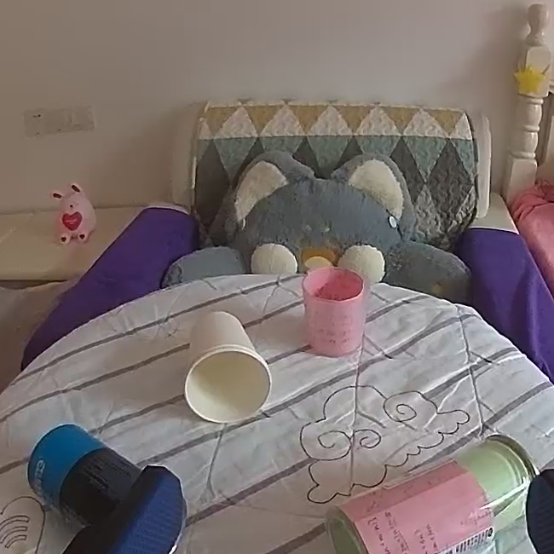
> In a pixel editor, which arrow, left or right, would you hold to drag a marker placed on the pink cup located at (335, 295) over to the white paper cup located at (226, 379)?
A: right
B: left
B
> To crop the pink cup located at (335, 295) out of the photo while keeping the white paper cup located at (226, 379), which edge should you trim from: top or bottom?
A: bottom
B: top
B
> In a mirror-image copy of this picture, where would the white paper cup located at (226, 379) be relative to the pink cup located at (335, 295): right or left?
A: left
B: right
B
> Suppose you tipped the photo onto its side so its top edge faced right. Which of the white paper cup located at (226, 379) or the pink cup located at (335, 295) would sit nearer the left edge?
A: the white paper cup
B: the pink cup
A
